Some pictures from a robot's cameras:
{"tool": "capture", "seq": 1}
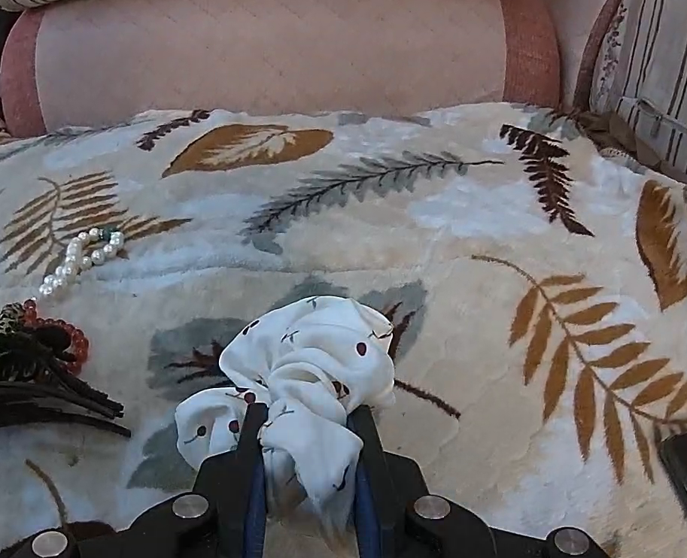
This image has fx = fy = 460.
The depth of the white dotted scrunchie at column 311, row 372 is 12.6 cm.
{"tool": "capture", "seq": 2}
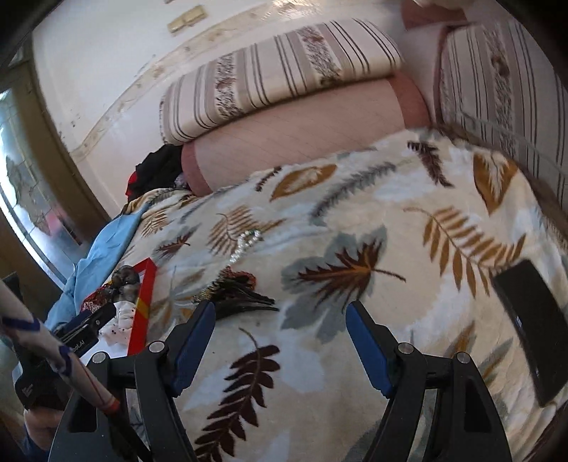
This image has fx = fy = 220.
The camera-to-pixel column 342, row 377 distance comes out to 16.0 cm.
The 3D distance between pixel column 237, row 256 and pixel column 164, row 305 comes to 15.3 cm.
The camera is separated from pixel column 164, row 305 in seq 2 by 31.9 cm.
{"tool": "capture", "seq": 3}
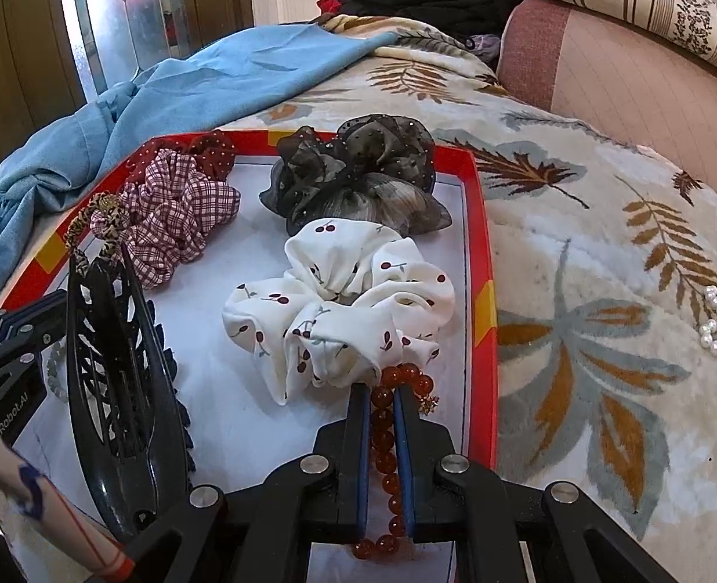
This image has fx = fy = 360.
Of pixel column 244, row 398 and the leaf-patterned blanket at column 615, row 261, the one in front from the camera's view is pixel column 244, row 398.
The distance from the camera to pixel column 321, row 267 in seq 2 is 26.8 cm.
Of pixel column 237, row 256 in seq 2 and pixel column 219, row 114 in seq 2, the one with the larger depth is pixel column 219, row 114 in seq 2.
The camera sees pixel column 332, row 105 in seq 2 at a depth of 48.1 cm.
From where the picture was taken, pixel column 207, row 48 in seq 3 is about 54.5 cm away.
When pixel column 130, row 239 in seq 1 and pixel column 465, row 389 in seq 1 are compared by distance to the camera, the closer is pixel column 465, row 389 in seq 1.
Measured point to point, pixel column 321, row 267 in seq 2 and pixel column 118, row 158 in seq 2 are 129.0 cm apart.
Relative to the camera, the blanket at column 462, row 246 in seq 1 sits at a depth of 29.1 cm.
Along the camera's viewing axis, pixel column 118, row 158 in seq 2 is 92.2 cm out.
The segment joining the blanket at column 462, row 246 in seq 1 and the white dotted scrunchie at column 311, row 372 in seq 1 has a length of 19.2 cm.
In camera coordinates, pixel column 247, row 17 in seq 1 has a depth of 49.1 cm.
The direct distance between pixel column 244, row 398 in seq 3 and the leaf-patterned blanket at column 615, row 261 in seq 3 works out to 23.3 cm.
